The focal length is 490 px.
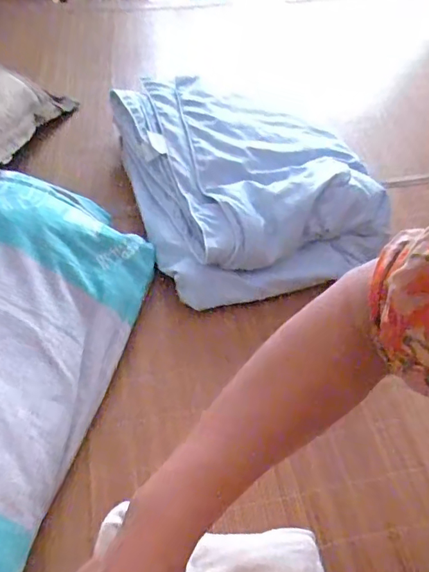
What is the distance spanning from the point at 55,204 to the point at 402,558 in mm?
605

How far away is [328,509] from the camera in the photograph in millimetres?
520

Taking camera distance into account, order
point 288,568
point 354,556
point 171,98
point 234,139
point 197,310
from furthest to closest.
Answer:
point 171,98
point 234,139
point 197,310
point 354,556
point 288,568

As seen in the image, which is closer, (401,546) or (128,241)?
(401,546)

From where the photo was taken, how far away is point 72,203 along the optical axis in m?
0.728

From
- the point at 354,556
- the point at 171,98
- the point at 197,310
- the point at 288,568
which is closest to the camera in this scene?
the point at 288,568

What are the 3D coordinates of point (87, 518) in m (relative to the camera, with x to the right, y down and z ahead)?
(-0.135, 0.249, 0.517)

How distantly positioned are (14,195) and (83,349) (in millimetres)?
230

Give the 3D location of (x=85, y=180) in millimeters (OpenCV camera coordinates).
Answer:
(-282, -227, 1128)

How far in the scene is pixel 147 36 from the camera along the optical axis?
5.067ft

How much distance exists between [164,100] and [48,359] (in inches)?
20.53

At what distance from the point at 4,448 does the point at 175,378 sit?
0.224 meters

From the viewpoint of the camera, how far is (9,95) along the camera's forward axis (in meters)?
0.970

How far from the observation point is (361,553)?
0.493 metres

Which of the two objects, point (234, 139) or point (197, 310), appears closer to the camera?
point (197, 310)

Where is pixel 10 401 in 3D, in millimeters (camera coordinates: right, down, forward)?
(-208, 120, 510)

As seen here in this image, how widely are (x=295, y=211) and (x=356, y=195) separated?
0.095 meters

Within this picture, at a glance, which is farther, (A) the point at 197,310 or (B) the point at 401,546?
(A) the point at 197,310

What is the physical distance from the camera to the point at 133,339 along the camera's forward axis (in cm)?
66.0

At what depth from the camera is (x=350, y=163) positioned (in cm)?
75.1

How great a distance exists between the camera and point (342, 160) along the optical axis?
0.754m

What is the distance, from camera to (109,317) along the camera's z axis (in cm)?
65.3

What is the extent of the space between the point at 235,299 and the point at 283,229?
0.397 ft
